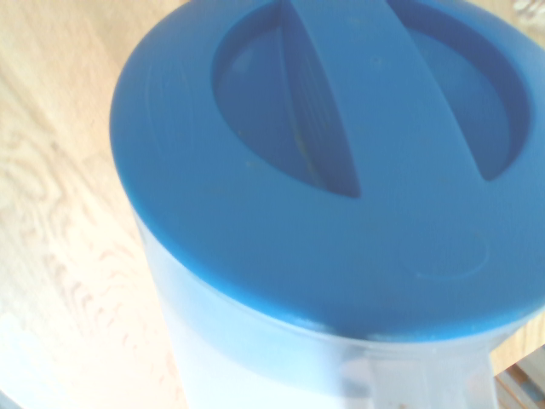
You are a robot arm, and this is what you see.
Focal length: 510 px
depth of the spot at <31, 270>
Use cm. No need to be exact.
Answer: That's 39 cm.
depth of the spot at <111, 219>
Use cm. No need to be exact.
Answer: That's 39 cm.
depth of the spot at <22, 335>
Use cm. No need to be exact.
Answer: That's 41 cm.
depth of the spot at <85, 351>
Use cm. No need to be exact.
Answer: That's 44 cm.
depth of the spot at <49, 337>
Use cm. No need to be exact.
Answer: That's 42 cm.
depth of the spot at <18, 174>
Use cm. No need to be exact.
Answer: That's 35 cm.
